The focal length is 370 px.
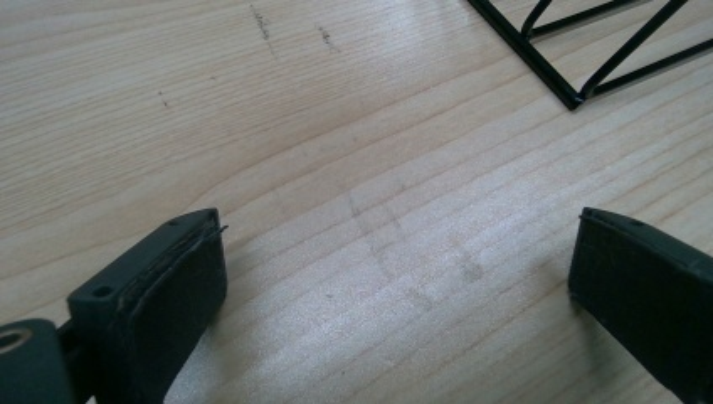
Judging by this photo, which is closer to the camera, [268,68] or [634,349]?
[634,349]

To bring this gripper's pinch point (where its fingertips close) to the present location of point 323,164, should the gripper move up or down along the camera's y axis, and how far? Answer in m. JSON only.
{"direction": "up", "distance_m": 0.020}

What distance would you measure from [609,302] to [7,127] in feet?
0.61

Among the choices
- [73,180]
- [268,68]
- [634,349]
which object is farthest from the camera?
[268,68]

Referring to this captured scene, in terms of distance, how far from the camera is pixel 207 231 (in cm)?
8.0

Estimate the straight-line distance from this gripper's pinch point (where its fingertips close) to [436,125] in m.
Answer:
0.04

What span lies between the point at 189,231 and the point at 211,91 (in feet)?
0.25

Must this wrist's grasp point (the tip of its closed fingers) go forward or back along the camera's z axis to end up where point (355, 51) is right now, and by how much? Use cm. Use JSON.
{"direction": "forward", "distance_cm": 2.6}

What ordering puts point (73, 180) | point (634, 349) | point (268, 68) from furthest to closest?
point (268, 68), point (73, 180), point (634, 349)

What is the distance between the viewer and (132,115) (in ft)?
0.42

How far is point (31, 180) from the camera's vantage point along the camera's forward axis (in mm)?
116

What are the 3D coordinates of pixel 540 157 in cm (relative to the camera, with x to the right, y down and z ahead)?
(5.9, -1.4, 11.6)

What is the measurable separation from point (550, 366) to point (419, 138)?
74mm

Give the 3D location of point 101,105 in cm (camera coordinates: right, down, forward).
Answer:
(-9.1, -3.5, 13.0)

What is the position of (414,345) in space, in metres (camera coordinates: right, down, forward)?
(0.015, 0.036, 0.092)

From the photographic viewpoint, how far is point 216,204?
0.11m

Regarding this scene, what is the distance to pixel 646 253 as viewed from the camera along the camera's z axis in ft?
0.22

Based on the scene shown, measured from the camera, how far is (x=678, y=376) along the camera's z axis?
62mm

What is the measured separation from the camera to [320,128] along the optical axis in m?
0.12

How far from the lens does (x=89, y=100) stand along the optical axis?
0.13 metres

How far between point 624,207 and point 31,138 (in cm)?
19.3

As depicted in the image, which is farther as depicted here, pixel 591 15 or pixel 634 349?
pixel 591 15

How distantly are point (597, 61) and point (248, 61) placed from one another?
0.13 metres

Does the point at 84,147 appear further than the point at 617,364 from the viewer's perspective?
Yes

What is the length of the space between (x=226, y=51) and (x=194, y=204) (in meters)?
0.07

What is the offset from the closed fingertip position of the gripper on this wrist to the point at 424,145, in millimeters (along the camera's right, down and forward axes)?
(12, -26, 6)

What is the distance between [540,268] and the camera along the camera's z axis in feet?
0.33
